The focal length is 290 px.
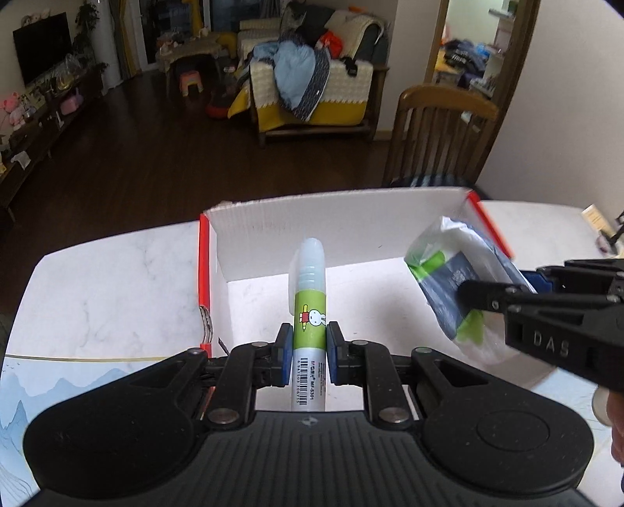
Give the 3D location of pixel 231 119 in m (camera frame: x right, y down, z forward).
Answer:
(-0.608, -1.098, 2.054)

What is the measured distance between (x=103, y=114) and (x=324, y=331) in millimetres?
3547

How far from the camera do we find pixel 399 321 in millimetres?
306

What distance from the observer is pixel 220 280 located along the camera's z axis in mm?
277

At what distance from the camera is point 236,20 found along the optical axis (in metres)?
3.075

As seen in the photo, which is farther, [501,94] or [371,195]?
[501,94]

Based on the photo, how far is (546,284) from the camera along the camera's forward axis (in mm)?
141

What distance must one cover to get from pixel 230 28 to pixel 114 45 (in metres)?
1.737

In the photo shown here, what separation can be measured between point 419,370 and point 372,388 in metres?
0.022

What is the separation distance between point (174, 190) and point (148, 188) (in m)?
0.192

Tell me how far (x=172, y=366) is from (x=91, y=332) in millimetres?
294

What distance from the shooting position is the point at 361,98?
5.150ft

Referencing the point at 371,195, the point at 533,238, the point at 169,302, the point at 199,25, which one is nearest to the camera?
the point at 371,195

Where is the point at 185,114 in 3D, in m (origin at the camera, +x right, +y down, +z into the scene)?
(-1.081, -1.276, 2.167)

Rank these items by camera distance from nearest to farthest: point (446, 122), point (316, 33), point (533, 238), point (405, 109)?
point (533, 238) → point (405, 109) → point (446, 122) → point (316, 33)

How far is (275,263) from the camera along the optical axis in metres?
0.318

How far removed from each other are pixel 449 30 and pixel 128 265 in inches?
201.68

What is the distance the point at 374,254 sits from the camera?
34.1 cm

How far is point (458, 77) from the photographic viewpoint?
2420 millimetres

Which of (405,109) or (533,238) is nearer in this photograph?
(533,238)

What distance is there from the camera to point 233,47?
2973 millimetres

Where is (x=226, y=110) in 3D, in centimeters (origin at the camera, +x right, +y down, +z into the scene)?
(-62.9, -113.8, 196.0)

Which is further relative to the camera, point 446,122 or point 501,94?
point 501,94
